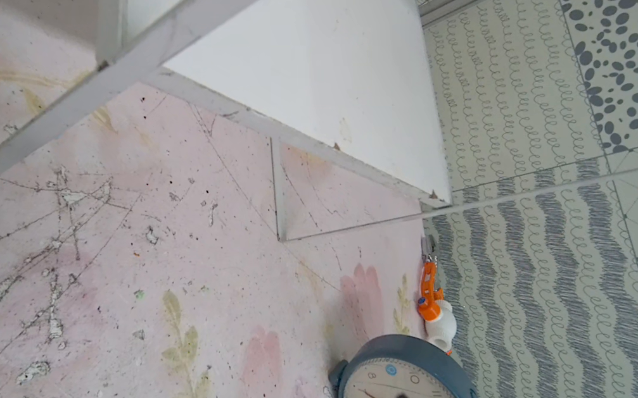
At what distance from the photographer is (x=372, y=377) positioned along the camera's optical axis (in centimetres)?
43.2

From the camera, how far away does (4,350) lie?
199mm

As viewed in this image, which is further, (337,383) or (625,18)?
(625,18)

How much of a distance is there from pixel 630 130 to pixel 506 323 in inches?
12.90

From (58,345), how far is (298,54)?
0.200 metres

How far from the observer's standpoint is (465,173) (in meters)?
0.844

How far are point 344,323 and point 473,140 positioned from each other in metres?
0.486

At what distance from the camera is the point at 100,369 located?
243 millimetres

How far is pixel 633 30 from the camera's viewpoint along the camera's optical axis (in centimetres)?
73.7

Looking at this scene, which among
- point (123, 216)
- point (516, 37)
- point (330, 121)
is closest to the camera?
point (330, 121)

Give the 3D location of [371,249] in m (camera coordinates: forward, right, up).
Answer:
(0.596, 0.064, -0.063)

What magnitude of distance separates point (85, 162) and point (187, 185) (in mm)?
88

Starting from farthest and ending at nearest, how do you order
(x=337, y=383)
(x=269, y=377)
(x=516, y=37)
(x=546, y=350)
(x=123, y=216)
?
(x=516, y=37) → (x=546, y=350) → (x=337, y=383) → (x=269, y=377) → (x=123, y=216)

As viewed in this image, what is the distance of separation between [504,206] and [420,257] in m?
0.177

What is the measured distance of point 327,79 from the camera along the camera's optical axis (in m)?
0.211

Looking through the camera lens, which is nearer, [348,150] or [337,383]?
[348,150]

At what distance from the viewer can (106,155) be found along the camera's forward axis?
274mm

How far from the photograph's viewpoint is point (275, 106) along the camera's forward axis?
0.168 meters

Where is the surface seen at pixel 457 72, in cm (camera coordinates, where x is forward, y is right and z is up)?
(87.9, 25.4, 22.9)

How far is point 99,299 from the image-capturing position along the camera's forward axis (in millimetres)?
250

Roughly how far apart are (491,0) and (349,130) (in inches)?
30.41

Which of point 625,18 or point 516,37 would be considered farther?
point 516,37

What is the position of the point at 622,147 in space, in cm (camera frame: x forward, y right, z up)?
(72.5, 43.7, 7.3)
